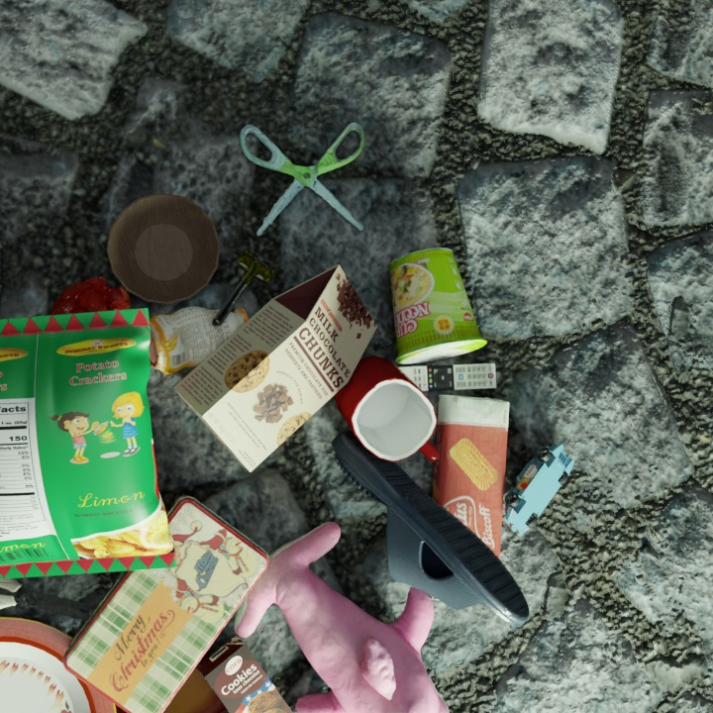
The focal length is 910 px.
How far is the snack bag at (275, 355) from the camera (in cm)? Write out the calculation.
Edge pixels: (210, 430), (359, 296)
Real span across the line of sight ~ 20.6 cm
Span in the image = sqrt((359 - 210)**2 + (430 - 296)**2) = 200 px
Distance = focal length * real span / span in the image = 910 * 20.6 / 200 = 93.7 cm
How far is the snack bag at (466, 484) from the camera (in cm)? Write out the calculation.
Edge pixels: (502, 400), (493, 552)
Real span across the line of sight ~ 16.7 cm
Span in the image = sqrt((502 - 493)**2 + (552 - 400)**2) = 152 px
Distance = focal length * real span / span in the image = 910 * 16.7 / 152 = 100.0 cm
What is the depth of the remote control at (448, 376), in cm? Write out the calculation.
Edge pixels: (405, 375), (497, 372)
Real span across the line of sight ~ 10.2 cm
Span in the image = sqrt((497 - 405)**2 + (375 - 372)**2) = 92 px
Distance = focal length * real span / span in the image = 910 * 10.2 / 92 = 100.9 cm
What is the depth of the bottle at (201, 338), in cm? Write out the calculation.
Edge pixels: (150, 348), (249, 318)
Real span across the line of sight ~ 10.8 cm
Span in the image = sqrt((249 - 150)**2 + (348 - 318)**2) = 103 px
Distance = focal length * real span / span in the image = 910 * 10.8 / 103 = 95.4 cm
